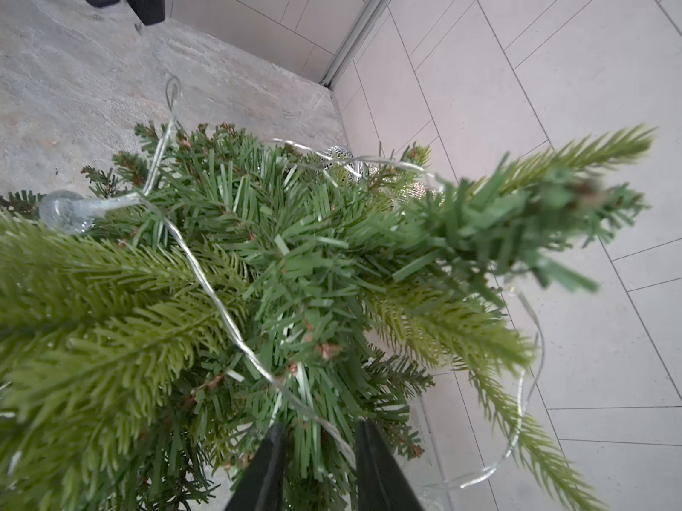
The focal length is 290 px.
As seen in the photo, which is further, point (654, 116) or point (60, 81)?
point (60, 81)

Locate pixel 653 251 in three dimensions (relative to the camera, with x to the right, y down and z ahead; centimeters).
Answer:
(35.2, -0.3, 35.1)

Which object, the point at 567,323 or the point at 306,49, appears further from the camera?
the point at 306,49

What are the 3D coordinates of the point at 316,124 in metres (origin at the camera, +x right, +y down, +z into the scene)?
(-0.065, -0.302, 0.726)

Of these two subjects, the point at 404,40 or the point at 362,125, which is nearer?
the point at 404,40

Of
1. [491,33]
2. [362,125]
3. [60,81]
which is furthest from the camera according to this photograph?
[362,125]

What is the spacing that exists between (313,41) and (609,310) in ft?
2.513

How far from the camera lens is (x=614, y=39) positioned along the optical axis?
38.3 cm

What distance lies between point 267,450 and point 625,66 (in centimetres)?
52.9

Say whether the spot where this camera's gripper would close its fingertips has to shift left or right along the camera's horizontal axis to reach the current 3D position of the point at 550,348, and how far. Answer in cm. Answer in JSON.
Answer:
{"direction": "right", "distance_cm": 30.1}

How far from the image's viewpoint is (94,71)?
0.425m

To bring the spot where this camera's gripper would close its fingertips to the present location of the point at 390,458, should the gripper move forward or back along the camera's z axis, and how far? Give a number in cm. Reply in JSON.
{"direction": "back", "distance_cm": 1.9}

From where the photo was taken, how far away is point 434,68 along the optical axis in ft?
1.879

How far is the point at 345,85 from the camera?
772mm

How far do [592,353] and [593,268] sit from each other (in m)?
0.102

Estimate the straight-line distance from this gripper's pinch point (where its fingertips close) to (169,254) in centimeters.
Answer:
8.3

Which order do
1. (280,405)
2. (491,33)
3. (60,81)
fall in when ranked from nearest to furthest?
(280,405)
(60,81)
(491,33)

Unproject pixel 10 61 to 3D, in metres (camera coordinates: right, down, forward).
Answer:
(-0.438, -0.241, 0.359)

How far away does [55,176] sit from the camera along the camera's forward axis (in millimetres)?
336

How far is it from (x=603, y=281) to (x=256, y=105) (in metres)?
0.651

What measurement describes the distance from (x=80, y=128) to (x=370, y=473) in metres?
0.526

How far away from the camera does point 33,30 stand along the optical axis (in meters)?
0.394

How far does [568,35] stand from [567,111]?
0.093 m

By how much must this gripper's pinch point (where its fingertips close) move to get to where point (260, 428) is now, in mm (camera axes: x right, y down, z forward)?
(-23, 3, 6)

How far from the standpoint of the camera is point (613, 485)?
37.1 cm

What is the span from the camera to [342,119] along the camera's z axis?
78.0cm

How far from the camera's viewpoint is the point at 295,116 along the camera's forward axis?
2.243ft
